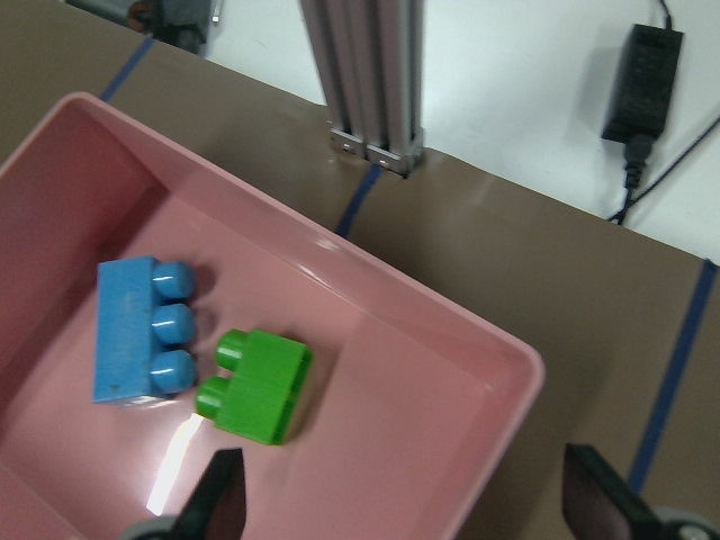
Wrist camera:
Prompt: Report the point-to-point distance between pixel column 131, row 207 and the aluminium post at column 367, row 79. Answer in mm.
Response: 219 mm.

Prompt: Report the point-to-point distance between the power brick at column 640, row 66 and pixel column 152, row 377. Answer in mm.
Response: 452 mm.

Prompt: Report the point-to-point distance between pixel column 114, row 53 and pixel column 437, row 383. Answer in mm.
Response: 399 mm.

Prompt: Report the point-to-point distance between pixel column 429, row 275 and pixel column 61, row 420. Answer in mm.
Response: 276 mm.

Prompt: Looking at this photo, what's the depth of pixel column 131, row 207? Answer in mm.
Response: 407 mm.

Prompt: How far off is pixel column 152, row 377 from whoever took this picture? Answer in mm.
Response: 331 mm.

